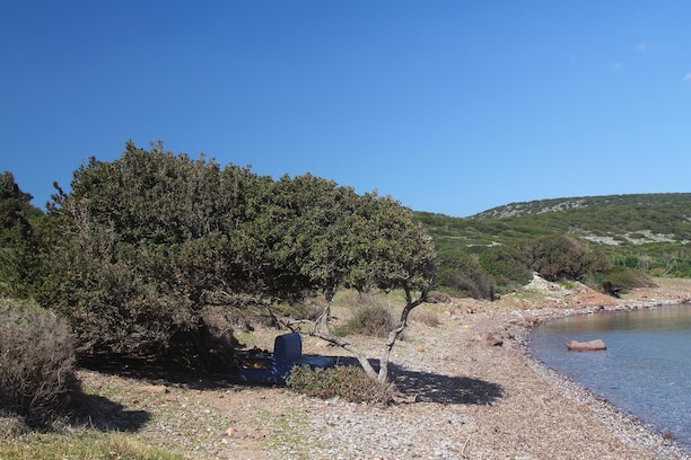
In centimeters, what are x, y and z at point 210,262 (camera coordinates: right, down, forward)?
(-269, 64, 1176)

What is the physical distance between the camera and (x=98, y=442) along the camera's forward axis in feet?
24.5

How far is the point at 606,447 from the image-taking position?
11.8 metres

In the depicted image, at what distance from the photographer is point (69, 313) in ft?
36.8

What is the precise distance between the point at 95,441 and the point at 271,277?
222 inches

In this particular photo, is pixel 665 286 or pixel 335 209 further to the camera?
pixel 665 286

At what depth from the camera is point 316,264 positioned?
11803mm

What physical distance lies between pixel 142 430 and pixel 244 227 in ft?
14.5

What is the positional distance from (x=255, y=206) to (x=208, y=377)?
14.5 feet

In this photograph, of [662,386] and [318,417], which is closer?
[318,417]

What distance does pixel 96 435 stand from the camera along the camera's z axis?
8.05m

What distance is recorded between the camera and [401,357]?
19683 millimetres

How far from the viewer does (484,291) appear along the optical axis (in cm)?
4458

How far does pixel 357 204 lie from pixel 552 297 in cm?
3994

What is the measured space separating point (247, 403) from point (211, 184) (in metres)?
4.59

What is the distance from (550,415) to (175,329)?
28.6 ft

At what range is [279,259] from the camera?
11.9m

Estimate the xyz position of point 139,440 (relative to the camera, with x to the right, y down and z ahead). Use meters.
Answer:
(-2.94, 3.00, 8.41)

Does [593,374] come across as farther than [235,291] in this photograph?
Yes

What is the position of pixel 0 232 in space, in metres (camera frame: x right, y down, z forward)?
(-11.21, 0.09, 19.16)

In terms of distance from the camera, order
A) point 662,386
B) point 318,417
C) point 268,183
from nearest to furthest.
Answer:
point 318,417, point 268,183, point 662,386

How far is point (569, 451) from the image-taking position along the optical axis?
1118 centimetres

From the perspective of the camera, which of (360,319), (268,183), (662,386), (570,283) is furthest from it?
(570,283)
